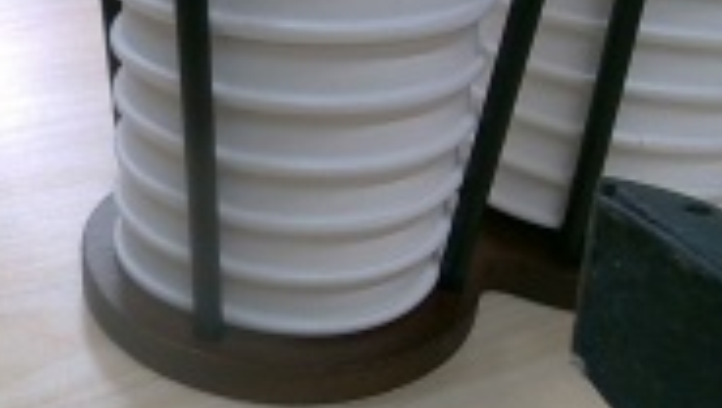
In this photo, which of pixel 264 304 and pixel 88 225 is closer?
pixel 264 304

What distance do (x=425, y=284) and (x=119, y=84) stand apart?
0.088 metres

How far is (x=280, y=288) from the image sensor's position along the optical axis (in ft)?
0.627

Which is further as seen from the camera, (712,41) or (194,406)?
(712,41)

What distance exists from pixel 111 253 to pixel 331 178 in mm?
74

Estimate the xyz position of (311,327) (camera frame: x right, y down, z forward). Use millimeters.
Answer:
(-12, 28, 196)

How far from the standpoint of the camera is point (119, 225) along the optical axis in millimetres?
212

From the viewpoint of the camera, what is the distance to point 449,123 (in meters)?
0.192

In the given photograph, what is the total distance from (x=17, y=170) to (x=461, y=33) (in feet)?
0.544

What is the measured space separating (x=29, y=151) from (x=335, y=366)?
0.153 m

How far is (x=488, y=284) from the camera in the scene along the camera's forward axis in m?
0.244

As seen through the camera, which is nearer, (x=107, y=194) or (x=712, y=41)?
(x=712, y=41)

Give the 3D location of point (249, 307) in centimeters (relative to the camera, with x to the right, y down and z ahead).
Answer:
(-2.6, 2.4, 19.4)

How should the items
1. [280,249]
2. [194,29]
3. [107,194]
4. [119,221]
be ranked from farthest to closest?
[107,194] → [119,221] → [280,249] → [194,29]

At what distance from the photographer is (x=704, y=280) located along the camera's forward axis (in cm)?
8.7

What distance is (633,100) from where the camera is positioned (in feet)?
0.737

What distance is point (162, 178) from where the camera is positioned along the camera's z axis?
0.188 meters

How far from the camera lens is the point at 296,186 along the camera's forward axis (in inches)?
7.04

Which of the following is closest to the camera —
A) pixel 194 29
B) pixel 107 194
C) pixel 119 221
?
pixel 194 29

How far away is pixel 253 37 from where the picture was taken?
0.529 ft

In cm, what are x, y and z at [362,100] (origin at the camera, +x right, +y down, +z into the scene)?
(0.0, -2.1, 17.1)

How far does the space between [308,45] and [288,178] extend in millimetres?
29

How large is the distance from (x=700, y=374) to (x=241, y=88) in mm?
104
